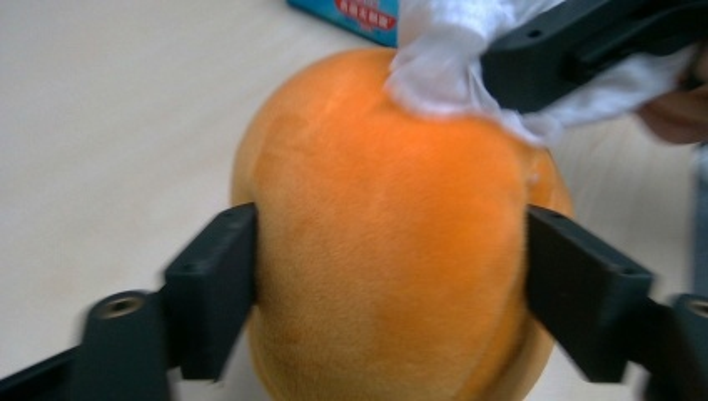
- Give me the range from the camera to the folded white wipe at x=443, y=57. (in cm) Reply in plain English.
- The distance from the camera to the folded white wipe at x=443, y=57 is 9.2 cm.
- Pick the nearer of the orange plush ball at x=393, y=251 and the point at x=24, y=361. Reply in plain English.
- Of the orange plush ball at x=393, y=251 and the point at x=24, y=361, the lower depth value goes to the orange plush ball at x=393, y=251.
- Of the two, the point at x=242, y=209 and the point at x=79, y=119, which one is farther back? Reply in plain English.
- Comparing the point at x=79, y=119 and the point at x=242, y=209, the more distant object is the point at x=79, y=119.
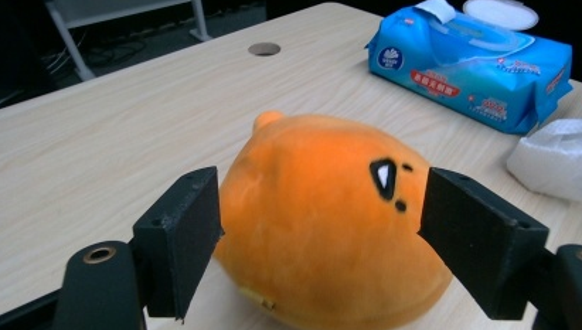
- Give me the range from the camera to the point at x=64, y=30. (in cm) Reply in plain English.
- The distance from the camera to the point at x=64, y=30 is 149.9 cm.
- Pick the nearer of the orange plush at x=327, y=214 and the point at x=240, y=16. Reply in plain English.
- Of the orange plush at x=327, y=214 and the point at x=240, y=16, the lower depth value goes to the orange plush at x=327, y=214.
- Of the two, the point at x=295, y=283 and the point at x=26, y=65, which one is farther back? Reply in plain English.
- Comparing the point at x=26, y=65 and the point at x=295, y=283, the more distant object is the point at x=26, y=65.
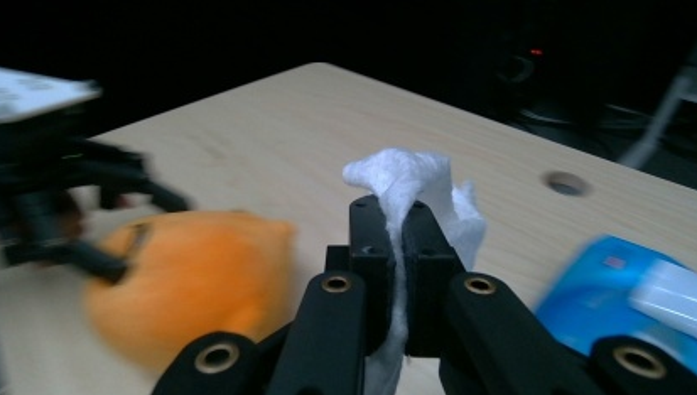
- Give me the range from the camera to the point at x=85, y=348. (in cm) Reply in plain English.
- The distance from the camera to the point at x=85, y=348 is 27.7 cm.
- Pick the nearer of the point at x=480, y=76 and the white wipe at x=414, y=186. Reply in plain English.
- Of the point at x=480, y=76 and the white wipe at x=414, y=186, the lower depth value goes to the white wipe at x=414, y=186.
- Of the two, the point at x=497, y=162 and the point at x=598, y=39, which one is farther back? Reply in plain English.
- Comparing the point at x=598, y=39 and the point at x=497, y=162, the more distant object is the point at x=598, y=39.
